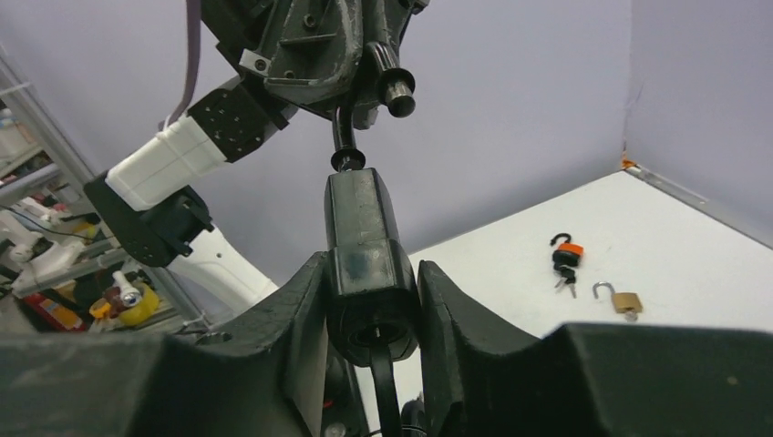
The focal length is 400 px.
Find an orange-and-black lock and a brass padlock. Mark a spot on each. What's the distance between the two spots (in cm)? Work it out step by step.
Orange-and-black lock: pixel (567, 255), depth ≈ 71.2 cm
Brass padlock: pixel (626, 304), depth ≈ 61.2 cm
Difference across the image ≈ 8.2 cm
Depth difference = 71.2 - 61.2 = 10.0 cm
Distance = √(difference across the image² + depth difference²) = √(8.2² + 10.0²) = 12.9 cm
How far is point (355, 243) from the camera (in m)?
0.124
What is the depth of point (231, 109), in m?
0.316
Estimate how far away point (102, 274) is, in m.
1.239
